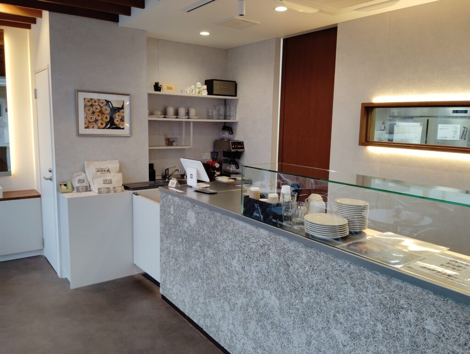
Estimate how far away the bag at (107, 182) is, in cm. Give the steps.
Edges: (92, 184), (122, 182)
Physical size: about 29.6 cm
Size in pixels = sqrt((122 - 92)^2 + (184 - 182)^2) = 30 px
Focal length: about 380 px
Depth = focal length * physical size / size in pixels = 380 * 29.6 / 30 = 374.9 cm
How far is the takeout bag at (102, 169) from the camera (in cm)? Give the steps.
Edges: (84, 170), (119, 170)
Physical size: about 34.6 cm
Size in pixels = 119 - 84 = 35 px
Depth = focal length * physical size / size in pixels = 380 * 34.6 / 35 = 375.7 cm
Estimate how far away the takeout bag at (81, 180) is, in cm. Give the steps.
Edges: (80, 171), (80, 192)
Physical size: about 19.7 cm
Size in pixels = 192 - 171 = 21 px
Depth = focal length * physical size / size in pixels = 380 * 19.7 / 21 = 356.5 cm
